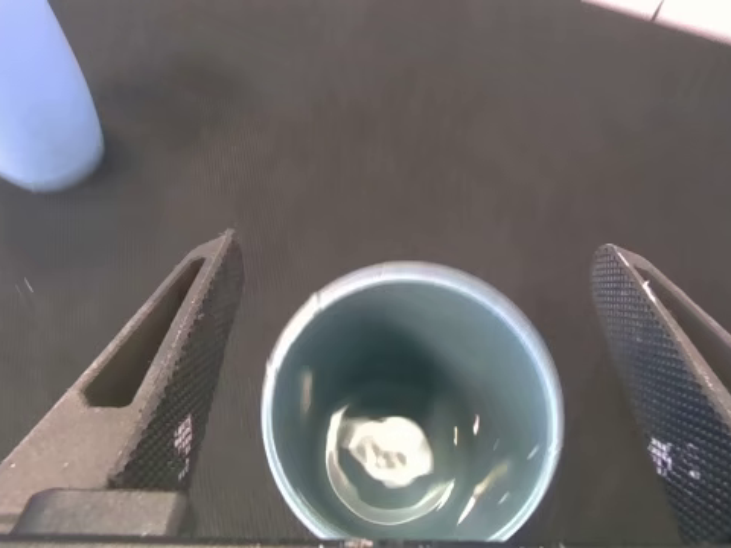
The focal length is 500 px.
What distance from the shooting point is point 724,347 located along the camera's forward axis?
0.091 m

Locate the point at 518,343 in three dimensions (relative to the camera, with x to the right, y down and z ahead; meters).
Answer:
(0.040, 0.018, 0.126)

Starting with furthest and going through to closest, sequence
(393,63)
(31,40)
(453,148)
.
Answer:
(393,63) > (453,148) > (31,40)

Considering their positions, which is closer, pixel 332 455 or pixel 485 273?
pixel 332 455

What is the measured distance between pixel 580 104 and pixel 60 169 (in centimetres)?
29.7

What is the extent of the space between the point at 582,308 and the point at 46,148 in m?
0.271

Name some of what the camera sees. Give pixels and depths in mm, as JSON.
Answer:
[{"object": "teal cup", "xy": [413, 402], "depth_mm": 211}]

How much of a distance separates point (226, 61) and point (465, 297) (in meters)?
0.253

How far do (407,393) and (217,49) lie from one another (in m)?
0.246

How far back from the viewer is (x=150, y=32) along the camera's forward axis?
1.061ft

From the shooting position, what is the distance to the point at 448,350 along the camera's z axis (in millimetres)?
164

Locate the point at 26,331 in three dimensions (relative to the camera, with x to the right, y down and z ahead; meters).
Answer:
(-0.154, 0.026, 0.229)

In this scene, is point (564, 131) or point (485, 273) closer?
point (485, 273)

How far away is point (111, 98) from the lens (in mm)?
295

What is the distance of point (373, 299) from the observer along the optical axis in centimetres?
14.1

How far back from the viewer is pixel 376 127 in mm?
289

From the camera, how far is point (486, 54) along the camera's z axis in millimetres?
321

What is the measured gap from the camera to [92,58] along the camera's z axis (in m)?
0.311
